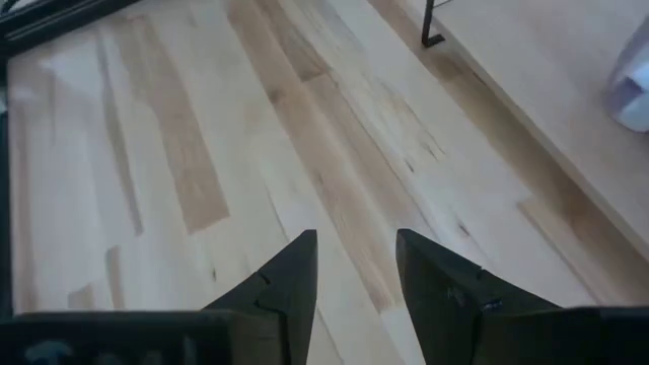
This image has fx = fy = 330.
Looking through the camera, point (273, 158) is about 0.35 m away.
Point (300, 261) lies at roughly 0.08 m from the camera.
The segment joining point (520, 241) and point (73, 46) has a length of 0.63 m.
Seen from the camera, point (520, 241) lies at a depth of 0.28 m.
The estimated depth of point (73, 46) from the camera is 0.48 m.
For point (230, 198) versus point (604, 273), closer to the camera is point (604, 273).
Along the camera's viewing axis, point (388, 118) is 0.35 m out.
